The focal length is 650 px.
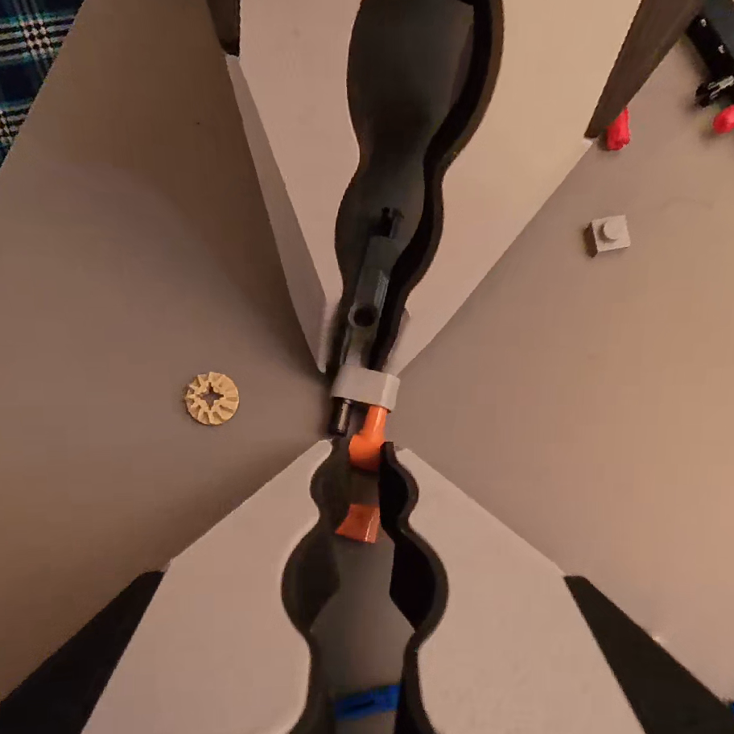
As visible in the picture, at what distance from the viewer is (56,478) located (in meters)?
0.16

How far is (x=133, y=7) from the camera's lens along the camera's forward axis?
0.625ft

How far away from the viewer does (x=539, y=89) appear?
121 millimetres

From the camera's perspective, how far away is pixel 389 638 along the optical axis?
0.14 m

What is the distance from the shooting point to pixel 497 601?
0.275 feet

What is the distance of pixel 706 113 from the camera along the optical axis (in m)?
0.18

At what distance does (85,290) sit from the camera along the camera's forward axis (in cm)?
16.9

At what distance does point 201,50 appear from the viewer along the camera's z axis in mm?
187

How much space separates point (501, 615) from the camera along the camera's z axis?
81 mm
